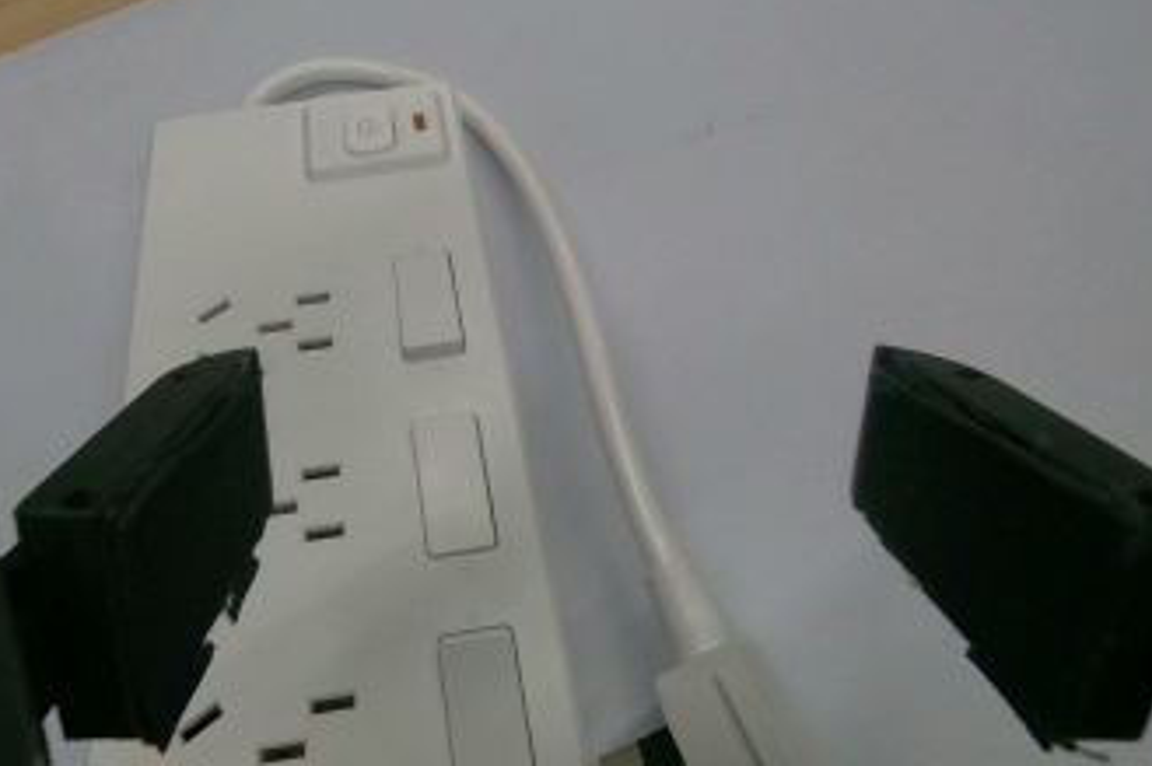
- Regarding the picture, is the power strip down or up from the switch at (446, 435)?
= down
- Does the power strip need to be pushed right or left to be horizontally centred in the photo?
= right
